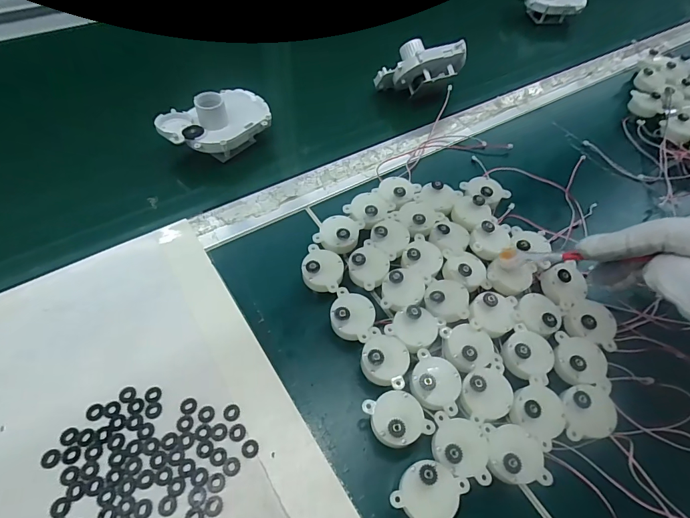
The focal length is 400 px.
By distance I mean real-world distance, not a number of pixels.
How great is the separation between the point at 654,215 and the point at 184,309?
448mm

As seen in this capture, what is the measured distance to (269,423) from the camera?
264mm

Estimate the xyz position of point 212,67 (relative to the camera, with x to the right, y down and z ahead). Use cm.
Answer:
(-24.2, -34.8, 72.3)

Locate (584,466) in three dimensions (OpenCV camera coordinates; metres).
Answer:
(0.154, 0.133, 0.255)

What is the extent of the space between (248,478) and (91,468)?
9.6 cm

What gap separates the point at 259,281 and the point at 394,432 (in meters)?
0.16

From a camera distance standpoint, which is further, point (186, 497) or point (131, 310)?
point (131, 310)

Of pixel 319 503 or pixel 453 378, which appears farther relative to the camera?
pixel 453 378

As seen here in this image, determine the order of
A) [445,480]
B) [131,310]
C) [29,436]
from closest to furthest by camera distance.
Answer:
[445,480] < [29,436] < [131,310]

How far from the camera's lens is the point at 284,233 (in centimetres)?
35.9

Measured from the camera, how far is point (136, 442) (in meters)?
0.25

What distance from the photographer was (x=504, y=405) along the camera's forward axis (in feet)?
0.84

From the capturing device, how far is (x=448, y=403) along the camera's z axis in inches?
10.02

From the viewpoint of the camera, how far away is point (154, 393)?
271 millimetres

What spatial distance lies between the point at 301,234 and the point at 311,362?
12.1cm

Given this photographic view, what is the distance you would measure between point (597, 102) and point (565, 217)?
0.778 feet

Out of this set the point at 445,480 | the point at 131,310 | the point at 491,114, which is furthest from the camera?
the point at 491,114

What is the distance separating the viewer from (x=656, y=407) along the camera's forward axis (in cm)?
28.1

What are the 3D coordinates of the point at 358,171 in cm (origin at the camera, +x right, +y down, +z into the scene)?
(1.4, -8.9, 40.6)

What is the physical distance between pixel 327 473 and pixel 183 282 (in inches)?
7.08

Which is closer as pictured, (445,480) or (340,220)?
(445,480)

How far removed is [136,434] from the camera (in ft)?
0.84

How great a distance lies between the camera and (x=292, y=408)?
27.1cm
